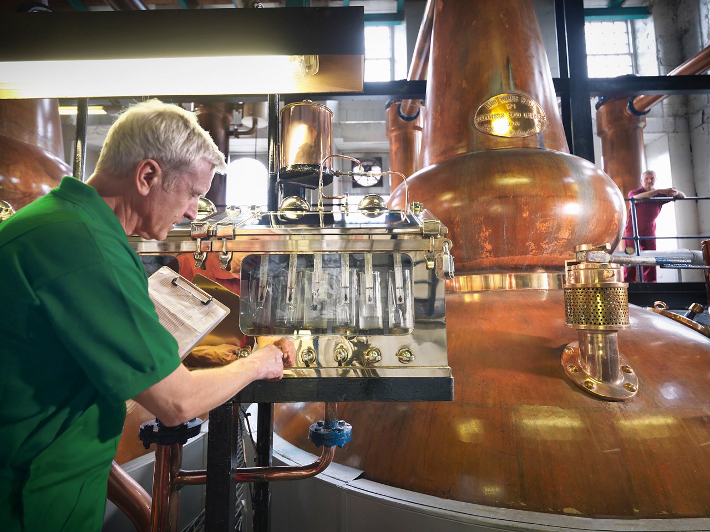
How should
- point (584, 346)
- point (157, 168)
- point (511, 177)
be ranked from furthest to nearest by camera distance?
point (511, 177) > point (584, 346) > point (157, 168)

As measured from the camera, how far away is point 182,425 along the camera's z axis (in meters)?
1.01

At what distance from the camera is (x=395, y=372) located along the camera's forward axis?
3.06ft

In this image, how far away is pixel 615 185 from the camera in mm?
2045

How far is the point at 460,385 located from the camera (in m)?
1.46

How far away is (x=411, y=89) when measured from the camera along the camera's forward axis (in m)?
2.96

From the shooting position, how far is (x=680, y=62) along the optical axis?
863 centimetres

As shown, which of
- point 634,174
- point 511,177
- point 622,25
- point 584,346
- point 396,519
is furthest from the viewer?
point 622,25

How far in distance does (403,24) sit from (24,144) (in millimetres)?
8407

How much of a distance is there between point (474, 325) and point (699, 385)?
0.73 meters

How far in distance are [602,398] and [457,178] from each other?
3.44 feet

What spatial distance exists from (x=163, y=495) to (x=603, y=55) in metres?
11.1

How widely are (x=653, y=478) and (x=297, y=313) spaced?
1.07 metres

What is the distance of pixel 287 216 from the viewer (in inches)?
48.8

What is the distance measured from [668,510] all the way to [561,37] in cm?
285

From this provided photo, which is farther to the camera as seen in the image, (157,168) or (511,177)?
(511,177)

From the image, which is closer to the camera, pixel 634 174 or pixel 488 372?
pixel 488 372

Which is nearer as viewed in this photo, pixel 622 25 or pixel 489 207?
pixel 489 207

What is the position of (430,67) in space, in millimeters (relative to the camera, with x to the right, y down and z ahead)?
(434, -1141, 2484)

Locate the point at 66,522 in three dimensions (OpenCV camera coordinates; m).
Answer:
(-0.42, 0.37, 0.63)

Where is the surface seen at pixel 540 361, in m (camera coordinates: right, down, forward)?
(0.64, 0.33, 1.50)

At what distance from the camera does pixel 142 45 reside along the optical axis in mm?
1239

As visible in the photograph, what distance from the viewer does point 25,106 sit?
2600mm
